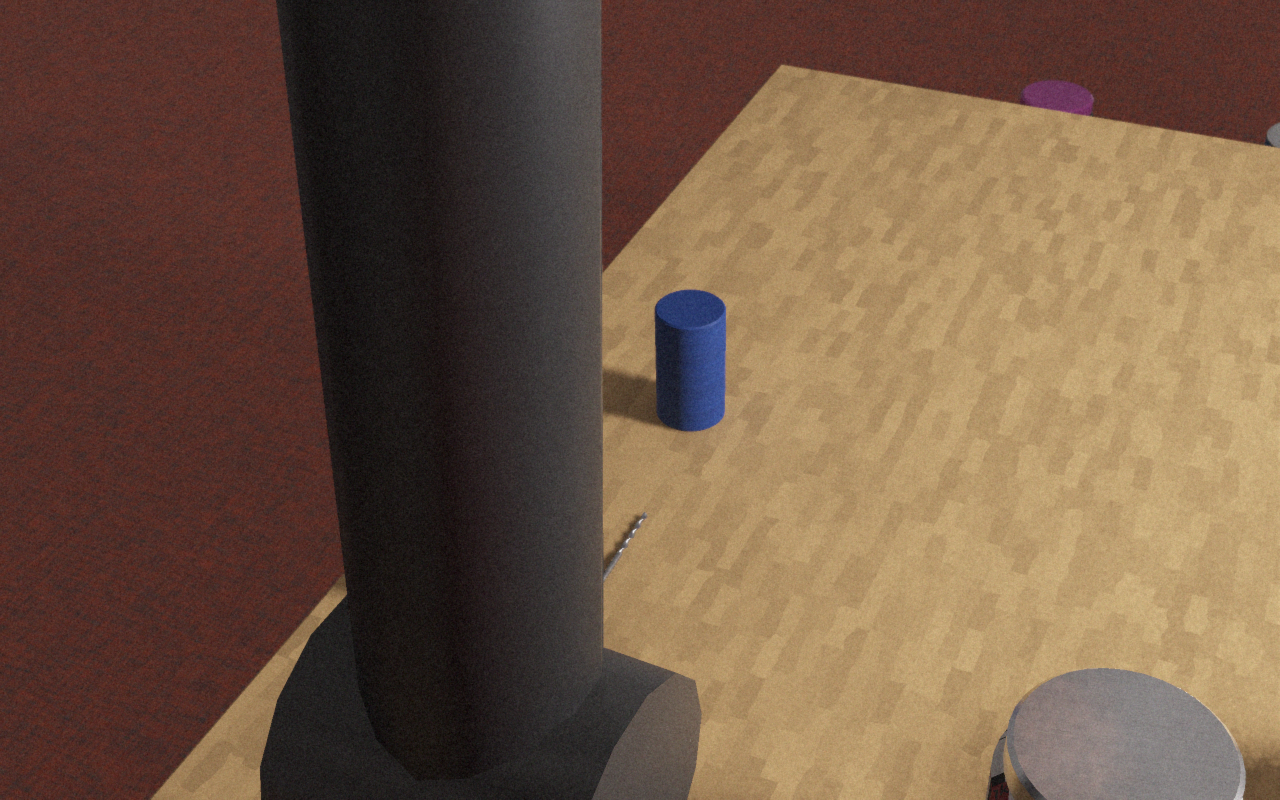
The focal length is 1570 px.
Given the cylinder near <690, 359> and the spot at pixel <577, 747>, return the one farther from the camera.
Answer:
the cylinder near <690, 359>
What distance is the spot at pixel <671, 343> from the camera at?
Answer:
79.7 cm
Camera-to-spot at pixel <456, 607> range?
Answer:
43.9 cm
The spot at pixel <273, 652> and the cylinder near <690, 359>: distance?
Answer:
132.6 cm
